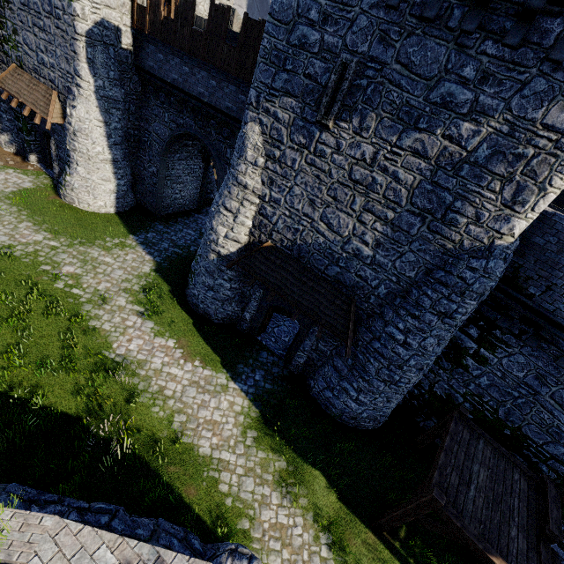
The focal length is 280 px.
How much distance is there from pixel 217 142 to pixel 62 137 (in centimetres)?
998

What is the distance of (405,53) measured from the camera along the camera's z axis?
751cm

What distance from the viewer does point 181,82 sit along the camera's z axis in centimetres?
1463

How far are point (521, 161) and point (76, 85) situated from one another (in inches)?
779

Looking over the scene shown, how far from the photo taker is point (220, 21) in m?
12.2

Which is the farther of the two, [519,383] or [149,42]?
[149,42]

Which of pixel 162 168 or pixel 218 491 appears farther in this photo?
pixel 162 168

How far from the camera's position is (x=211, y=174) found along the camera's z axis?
24.7 m

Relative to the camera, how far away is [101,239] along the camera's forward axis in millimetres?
16406

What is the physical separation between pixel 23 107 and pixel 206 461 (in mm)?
23630

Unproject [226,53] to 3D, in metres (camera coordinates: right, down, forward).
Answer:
(-2.51, -10.24, 12.63)

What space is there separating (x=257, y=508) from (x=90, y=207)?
61.7 ft

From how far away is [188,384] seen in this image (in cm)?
1152

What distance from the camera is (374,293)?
34.2 feet

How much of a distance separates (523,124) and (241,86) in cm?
1125

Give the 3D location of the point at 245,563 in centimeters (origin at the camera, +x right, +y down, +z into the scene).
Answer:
(-67, 515, 516)

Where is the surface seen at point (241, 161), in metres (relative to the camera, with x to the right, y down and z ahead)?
(-1.57, -4.71, 11.03)

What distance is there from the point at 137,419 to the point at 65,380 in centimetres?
298

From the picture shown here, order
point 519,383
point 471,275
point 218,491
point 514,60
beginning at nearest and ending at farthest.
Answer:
point 514,60 < point 471,275 < point 218,491 < point 519,383

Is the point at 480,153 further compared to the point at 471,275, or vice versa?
the point at 471,275

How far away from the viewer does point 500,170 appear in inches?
291

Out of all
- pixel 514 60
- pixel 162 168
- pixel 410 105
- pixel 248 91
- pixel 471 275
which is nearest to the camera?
pixel 514 60

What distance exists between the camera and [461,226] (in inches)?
326
